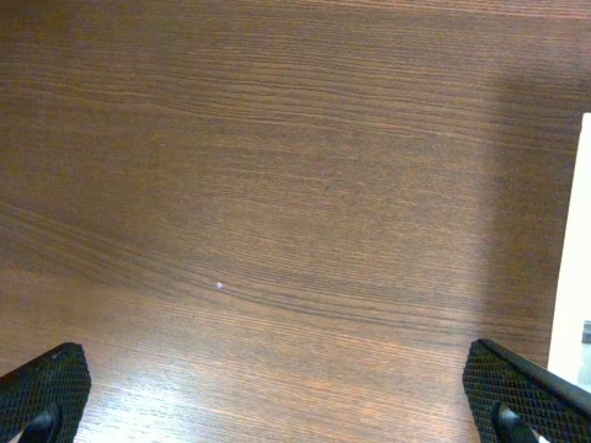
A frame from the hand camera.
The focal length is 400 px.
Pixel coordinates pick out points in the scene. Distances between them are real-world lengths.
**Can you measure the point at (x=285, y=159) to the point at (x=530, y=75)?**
approximately 20.8 centimetres

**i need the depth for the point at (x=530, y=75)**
approximately 32.4 centimetres

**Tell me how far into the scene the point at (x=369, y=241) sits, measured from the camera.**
approximately 34.5 centimetres

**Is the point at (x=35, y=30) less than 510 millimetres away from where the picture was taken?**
yes

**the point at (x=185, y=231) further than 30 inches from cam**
no

